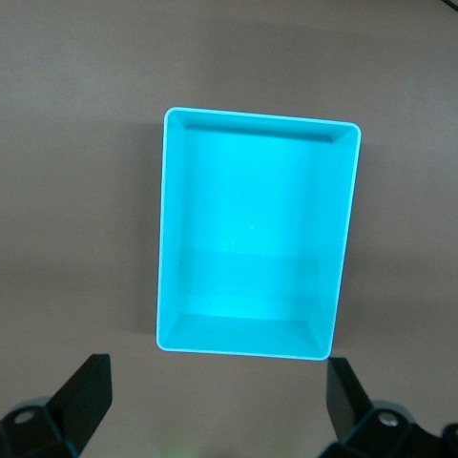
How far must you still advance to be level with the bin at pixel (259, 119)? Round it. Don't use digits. eleven inches
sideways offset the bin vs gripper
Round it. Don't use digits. one inch right
